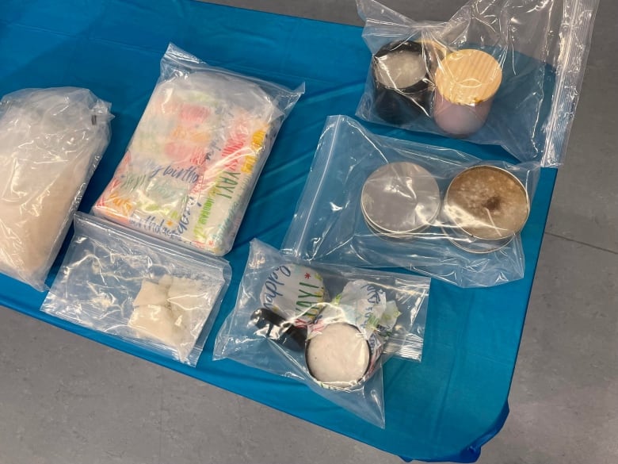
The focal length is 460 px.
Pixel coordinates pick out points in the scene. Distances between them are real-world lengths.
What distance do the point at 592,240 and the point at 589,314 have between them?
19 cm

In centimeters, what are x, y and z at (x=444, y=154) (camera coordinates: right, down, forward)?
(25, -14, 86)

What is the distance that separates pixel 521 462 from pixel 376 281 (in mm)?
708

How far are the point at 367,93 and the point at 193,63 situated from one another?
0.39 meters

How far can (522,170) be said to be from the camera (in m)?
0.80

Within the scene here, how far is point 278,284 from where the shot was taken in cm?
81

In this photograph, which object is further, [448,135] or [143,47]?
[143,47]

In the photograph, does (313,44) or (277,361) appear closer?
(277,361)

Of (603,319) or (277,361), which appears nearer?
(277,361)

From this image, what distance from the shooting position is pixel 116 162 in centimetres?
103

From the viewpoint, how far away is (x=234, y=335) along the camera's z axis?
854 millimetres

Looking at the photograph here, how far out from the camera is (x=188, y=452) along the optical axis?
1.27 meters

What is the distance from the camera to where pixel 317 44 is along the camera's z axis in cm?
101

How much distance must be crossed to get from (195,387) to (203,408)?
2.4 inches

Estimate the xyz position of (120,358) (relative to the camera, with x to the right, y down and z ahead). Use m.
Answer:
(-0.55, 0.37, 1.34)

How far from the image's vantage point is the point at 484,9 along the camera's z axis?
34.3 inches

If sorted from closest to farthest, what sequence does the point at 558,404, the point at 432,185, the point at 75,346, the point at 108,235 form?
the point at 432,185
the point at 108,235
the point at 558,404
the point at 75,346

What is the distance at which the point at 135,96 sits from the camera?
107 cm

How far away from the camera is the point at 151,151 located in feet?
3.08

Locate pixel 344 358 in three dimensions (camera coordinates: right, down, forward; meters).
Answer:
(0.06, 0.20, 0.73)

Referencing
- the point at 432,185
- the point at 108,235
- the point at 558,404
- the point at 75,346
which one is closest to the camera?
the point at 432,185

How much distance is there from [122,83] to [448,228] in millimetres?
813

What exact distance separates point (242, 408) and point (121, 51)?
3.19 feet
